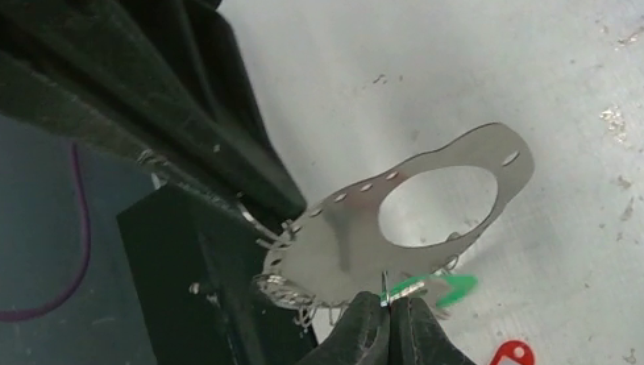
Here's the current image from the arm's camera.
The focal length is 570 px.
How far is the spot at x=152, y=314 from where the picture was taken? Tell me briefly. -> Maybe 0.454 m.
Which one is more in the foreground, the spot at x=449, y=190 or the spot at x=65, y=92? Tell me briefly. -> That's the spot at x=65, y=92.
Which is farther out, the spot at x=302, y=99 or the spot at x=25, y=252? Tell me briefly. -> The spot at x=25, y=252, I'd say.
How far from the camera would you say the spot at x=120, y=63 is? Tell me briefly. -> About 0.157 m.
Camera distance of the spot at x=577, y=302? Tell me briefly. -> 0.299 m, roughly.
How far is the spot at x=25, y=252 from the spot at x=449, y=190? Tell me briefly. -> Close to 0.393 m.
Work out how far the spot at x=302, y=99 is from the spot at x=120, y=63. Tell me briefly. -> The distance is about 0.266 m.
